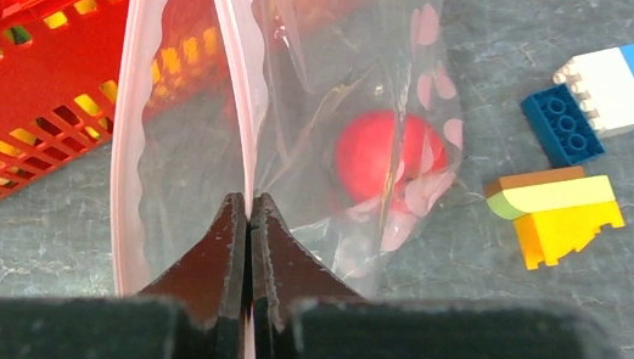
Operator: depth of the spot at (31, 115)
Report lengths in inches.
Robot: 11.5 in
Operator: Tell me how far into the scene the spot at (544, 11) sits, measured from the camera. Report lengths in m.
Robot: 0.482 m
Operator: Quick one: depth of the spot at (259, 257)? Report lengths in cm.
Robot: 9.8 cm
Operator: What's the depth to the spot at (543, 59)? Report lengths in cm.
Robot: 46.9 cm
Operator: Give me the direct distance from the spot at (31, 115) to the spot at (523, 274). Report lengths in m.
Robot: 0.363 m
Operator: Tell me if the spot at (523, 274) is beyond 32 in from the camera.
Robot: Nope
